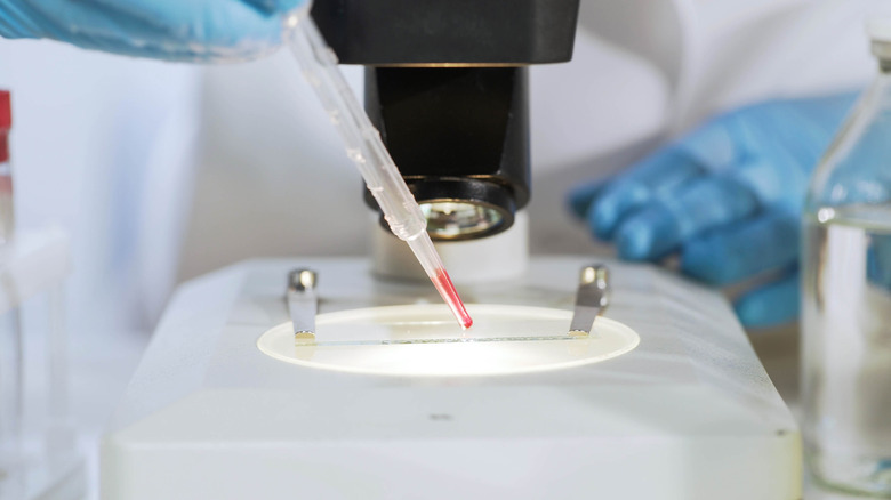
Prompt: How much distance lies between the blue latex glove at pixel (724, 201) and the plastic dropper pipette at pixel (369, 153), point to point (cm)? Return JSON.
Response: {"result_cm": 19.8}

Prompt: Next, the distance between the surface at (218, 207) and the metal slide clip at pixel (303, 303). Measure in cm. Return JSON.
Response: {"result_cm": 18.1}

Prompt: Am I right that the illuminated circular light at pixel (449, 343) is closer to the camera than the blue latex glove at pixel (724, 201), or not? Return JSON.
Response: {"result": true}

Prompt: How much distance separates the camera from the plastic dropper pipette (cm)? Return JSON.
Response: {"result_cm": 36.8}

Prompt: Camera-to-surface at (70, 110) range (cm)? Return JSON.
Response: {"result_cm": 59.2}

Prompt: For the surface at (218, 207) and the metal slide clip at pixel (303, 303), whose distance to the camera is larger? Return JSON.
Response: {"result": "surface at (218, 207)"}

